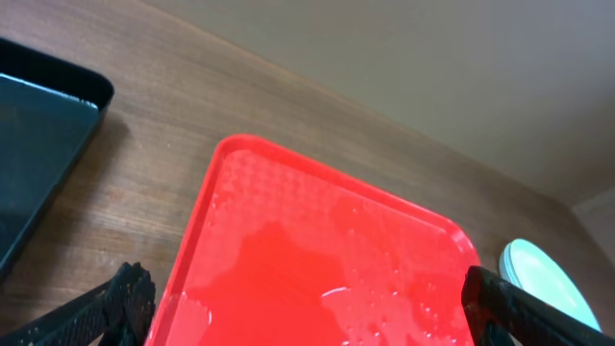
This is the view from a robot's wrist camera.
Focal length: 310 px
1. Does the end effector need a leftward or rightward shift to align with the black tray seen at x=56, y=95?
Confirmed: left.
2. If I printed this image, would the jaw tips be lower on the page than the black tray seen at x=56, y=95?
Yes.
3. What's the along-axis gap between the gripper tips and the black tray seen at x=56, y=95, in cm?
Approximately 22.5 cm.
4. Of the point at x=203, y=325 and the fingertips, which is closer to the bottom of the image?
The point at x=203, y=325 is closer to the bottom edge than the fingertips.
